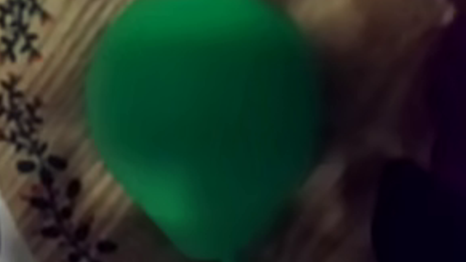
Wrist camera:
Do you know how wide the pear is?
a: 6.8 cm
b: 13.1 cm
Answer: a: 6.8 cm
Depth to the pear, please.
a: 1.7 cm
b: 15.4 cm
c: 3.5 cm
d: 7.3 cm
Answer: b: 15.4 cm
